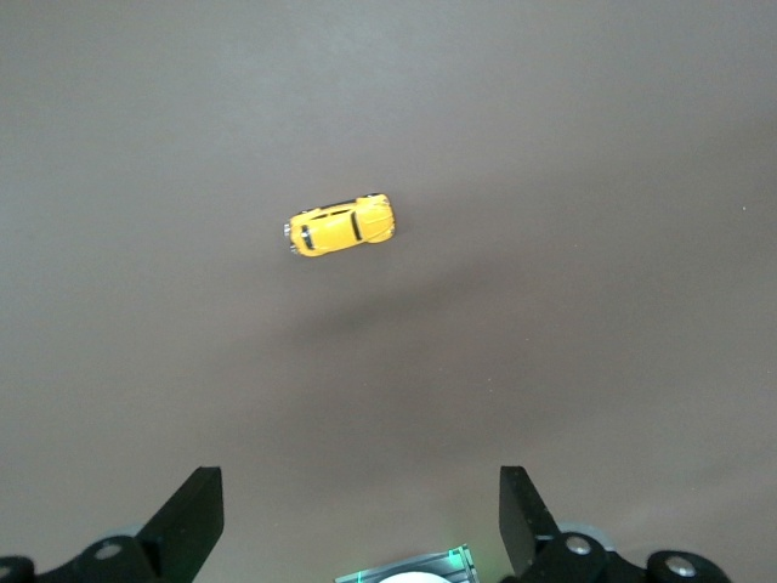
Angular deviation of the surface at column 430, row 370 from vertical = 90 deg
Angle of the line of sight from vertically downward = 19 deg
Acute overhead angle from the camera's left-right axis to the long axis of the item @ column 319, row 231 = 14 deg
